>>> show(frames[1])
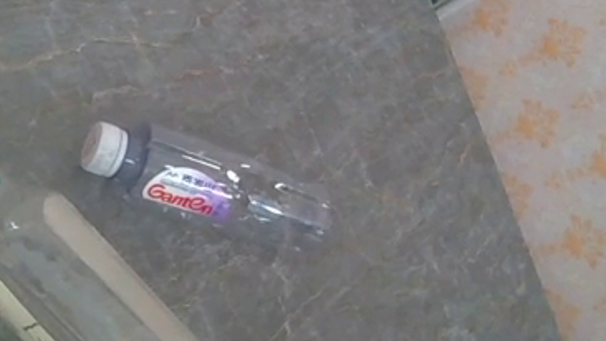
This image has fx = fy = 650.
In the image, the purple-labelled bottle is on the left.
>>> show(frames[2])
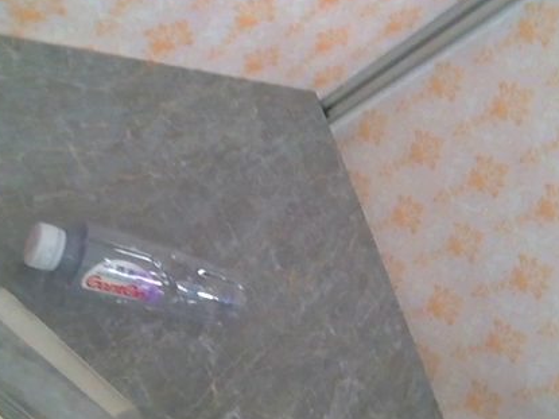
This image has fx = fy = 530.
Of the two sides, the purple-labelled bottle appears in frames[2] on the left.
